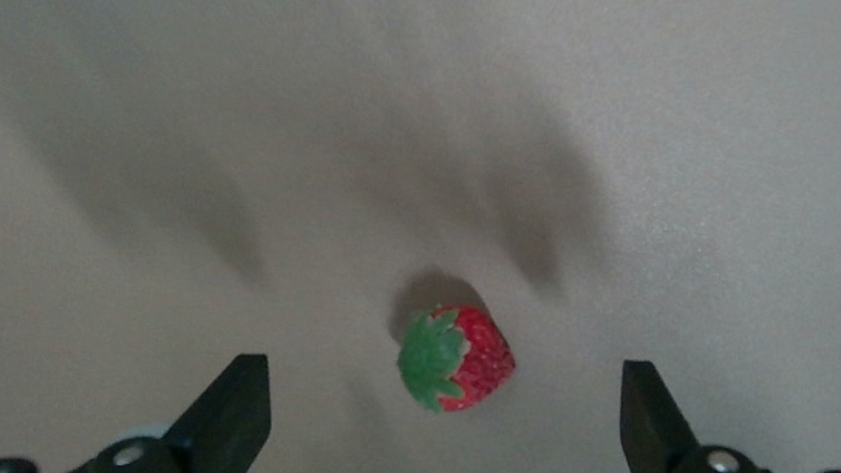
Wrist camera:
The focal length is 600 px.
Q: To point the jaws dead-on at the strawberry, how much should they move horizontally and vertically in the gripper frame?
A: Correction is 0.2 cm to the right and 0.6 cm up.
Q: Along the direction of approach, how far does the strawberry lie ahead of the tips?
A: 1.1 cm along the approach axis.
